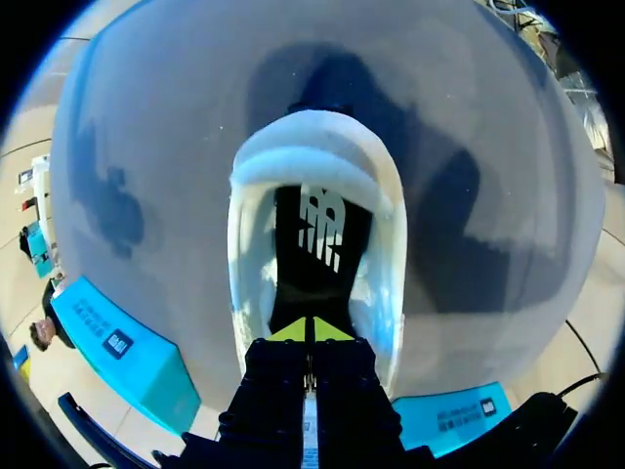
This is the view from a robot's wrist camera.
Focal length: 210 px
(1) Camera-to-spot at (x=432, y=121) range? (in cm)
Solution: 13.0
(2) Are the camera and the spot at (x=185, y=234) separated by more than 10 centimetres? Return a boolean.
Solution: True
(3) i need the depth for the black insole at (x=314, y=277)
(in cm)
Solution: 13.6
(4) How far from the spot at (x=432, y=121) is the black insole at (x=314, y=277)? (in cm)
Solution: 15.8
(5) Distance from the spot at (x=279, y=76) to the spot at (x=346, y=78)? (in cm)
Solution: 5.4
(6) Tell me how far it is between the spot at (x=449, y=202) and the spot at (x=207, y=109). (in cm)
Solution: 23.3
